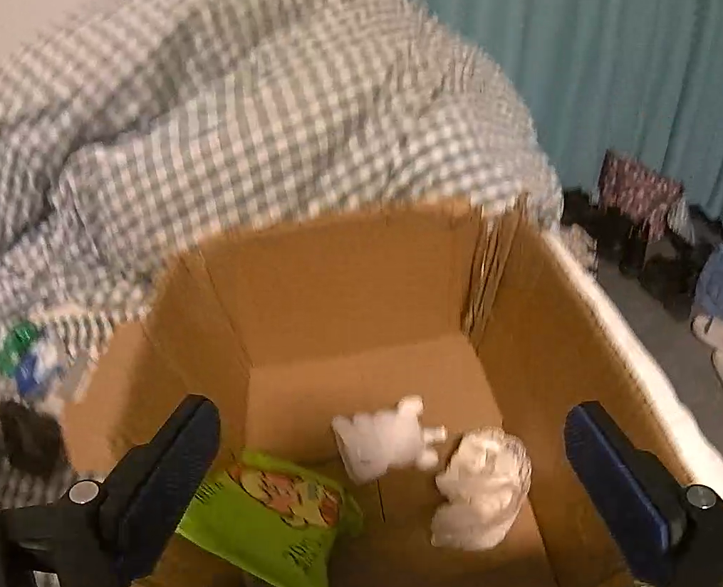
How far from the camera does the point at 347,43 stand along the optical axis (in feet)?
1.338

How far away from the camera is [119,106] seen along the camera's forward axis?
0.366 metres

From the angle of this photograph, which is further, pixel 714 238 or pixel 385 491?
pixel 714 238

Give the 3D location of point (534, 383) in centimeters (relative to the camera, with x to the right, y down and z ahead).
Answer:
(11.8, 6.3, 28.2)

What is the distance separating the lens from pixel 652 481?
2.72 inches

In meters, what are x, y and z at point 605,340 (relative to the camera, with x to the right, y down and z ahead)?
(0.128, 0.026, 0.206)

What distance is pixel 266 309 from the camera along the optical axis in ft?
1.144

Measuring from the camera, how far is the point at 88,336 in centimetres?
43.4

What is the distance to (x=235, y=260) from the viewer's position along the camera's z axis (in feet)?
1.031

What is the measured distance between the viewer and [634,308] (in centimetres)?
124.6

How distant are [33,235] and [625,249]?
5.521 ft

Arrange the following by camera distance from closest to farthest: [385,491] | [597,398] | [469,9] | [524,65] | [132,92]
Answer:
[597,398]
[385,491]
[132,92]
[469,9]
[524,65]

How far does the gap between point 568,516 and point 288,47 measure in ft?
1.606

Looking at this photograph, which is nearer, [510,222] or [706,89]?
[510,222]

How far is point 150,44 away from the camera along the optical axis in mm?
351

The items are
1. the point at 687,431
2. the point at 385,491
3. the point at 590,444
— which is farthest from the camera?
the point at 385,491

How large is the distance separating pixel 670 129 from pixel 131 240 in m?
1.965

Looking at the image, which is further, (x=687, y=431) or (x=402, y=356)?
(x=402, y=356)

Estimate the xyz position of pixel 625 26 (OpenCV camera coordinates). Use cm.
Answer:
(93.2, -95.8, 115.0)

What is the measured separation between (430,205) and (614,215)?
4.818ft

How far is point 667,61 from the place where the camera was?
123.3cm

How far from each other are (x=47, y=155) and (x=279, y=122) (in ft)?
0.838

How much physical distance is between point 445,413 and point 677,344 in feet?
3.936
